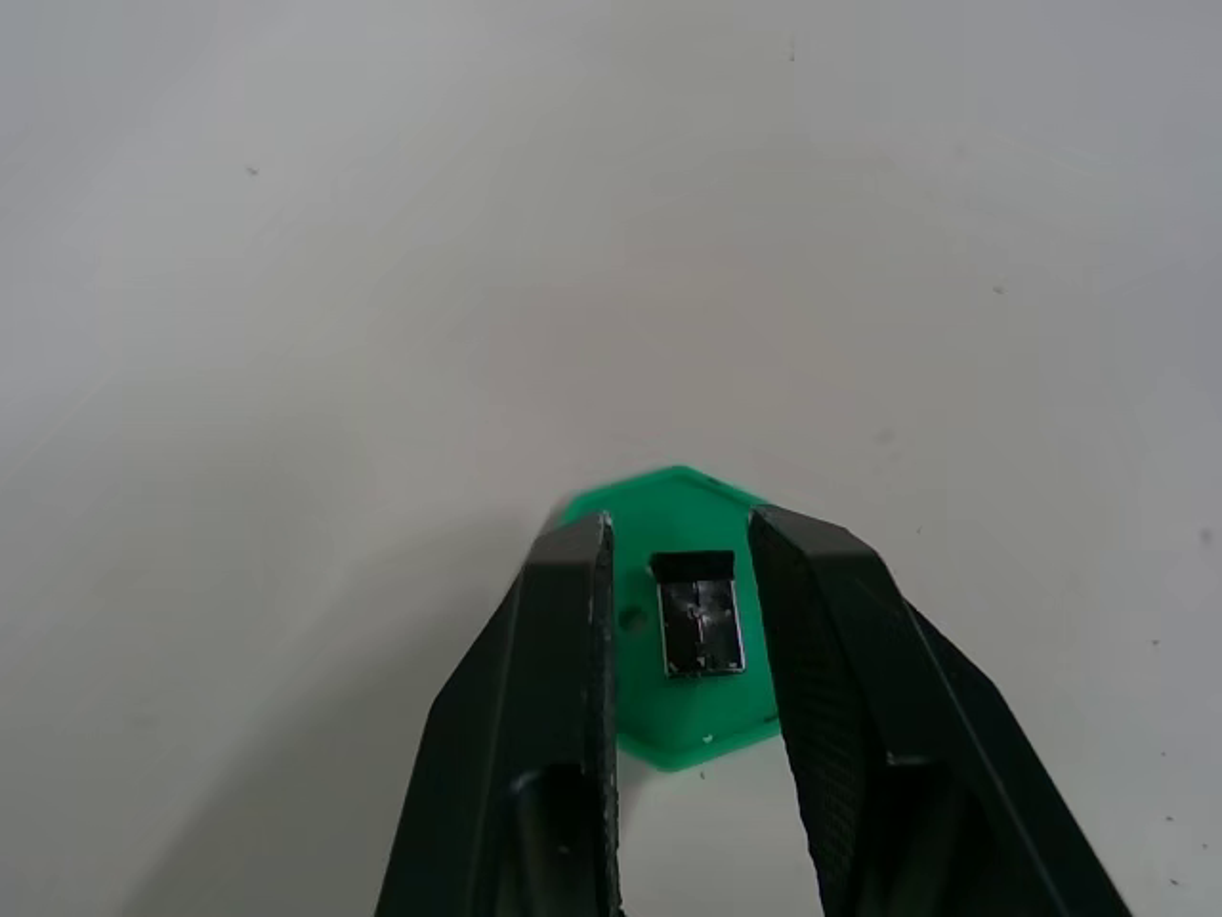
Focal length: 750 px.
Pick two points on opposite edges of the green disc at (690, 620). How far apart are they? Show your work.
Actual span: about 4.6 cm
Endpoints: (654, 473), (723, 751)
Apparent span = sqrt((723 - 654)^2 + (751 - 473)^2) = 286 px
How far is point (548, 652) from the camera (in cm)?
6.7
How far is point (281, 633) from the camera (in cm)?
12.3
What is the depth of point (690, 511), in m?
0.125
